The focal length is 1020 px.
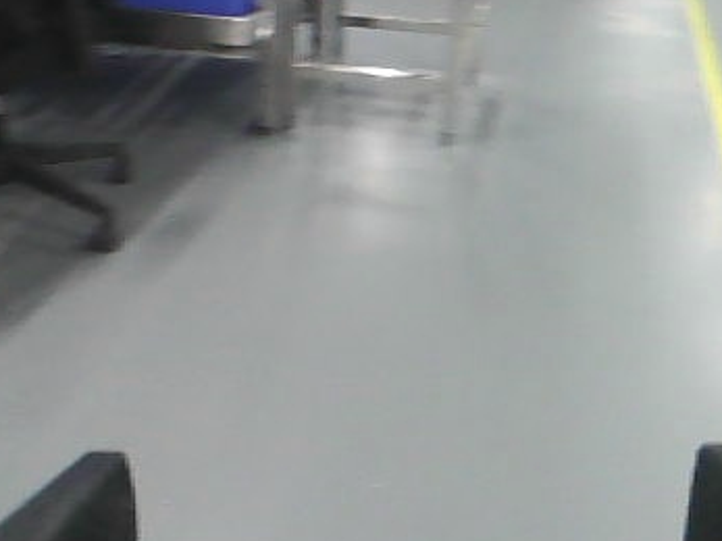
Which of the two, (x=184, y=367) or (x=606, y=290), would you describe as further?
(x=606, y=290)

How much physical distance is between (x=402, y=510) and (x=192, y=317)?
68.2cm

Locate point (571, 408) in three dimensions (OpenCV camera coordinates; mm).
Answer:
(370, 244, 1791)

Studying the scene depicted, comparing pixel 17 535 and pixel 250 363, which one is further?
pixel 250 363

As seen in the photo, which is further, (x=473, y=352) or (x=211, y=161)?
(x=211, y=161)

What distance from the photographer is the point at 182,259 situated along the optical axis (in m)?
2.26

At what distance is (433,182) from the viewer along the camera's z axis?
8.722 ft

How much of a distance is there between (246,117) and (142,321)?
3.767ft

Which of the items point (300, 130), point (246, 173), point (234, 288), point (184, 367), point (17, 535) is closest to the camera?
point (17, 535)

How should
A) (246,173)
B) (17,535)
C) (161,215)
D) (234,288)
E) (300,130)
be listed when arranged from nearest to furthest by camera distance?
1. (17,535)
2. (234,288)
3. (161,215)
4. (246,173)
5. (300,130)

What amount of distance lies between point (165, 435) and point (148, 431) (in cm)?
3.2

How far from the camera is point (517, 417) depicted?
177.1 centimetres

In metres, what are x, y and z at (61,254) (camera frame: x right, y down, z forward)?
(-0.648, -0.034, 2.270)

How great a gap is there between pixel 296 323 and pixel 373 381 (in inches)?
9.74

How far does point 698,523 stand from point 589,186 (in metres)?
2.58

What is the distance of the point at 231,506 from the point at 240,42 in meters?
1.49

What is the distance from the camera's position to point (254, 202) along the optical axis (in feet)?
8.27

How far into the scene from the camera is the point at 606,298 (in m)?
2.14

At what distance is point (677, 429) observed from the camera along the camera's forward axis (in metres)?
1.75

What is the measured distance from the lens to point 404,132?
2.96m

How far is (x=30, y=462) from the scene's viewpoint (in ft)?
5.44

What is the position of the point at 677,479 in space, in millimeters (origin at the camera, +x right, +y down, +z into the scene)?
(505, 335, 1622)

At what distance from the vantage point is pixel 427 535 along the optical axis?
151.1 centimetres
